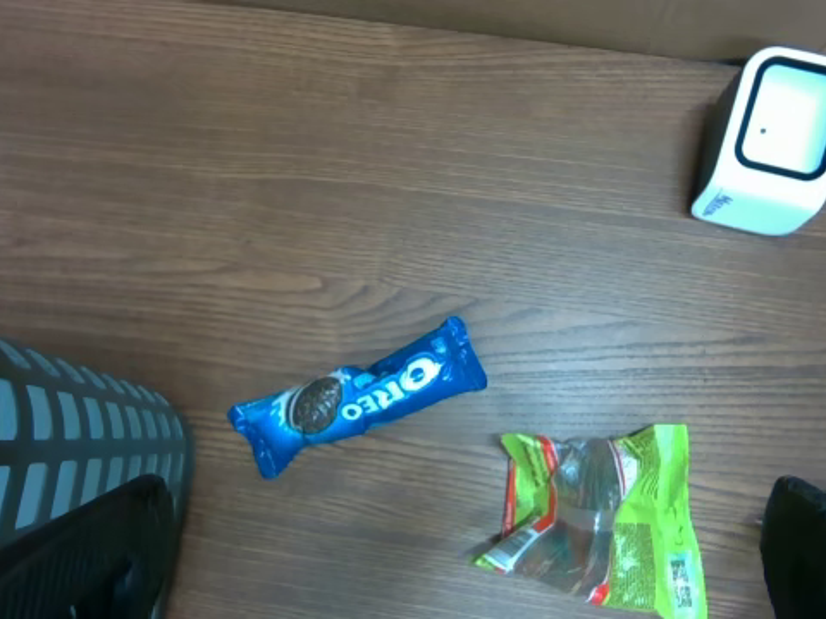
How far do the arm's fingertips sit from the packet at pixel (597, 539)? Tell me briefly. 0.330 m away.
How far do the arm's fingertips sit from the small barcode at pixel (513, 547)? Tell me briefly. 0.333 m away.
